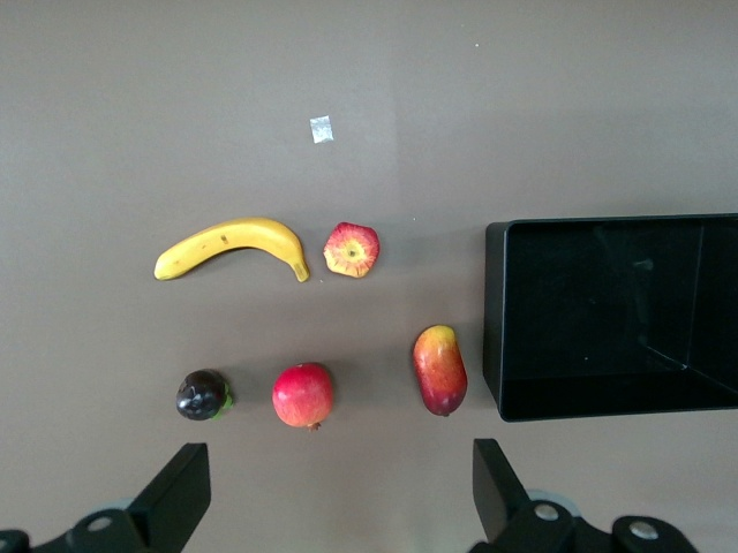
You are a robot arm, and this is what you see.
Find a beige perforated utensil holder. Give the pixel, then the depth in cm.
Not found

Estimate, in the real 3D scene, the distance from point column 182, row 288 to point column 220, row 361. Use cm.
Around 10.9 cm

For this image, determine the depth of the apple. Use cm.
Around 52.1 cm

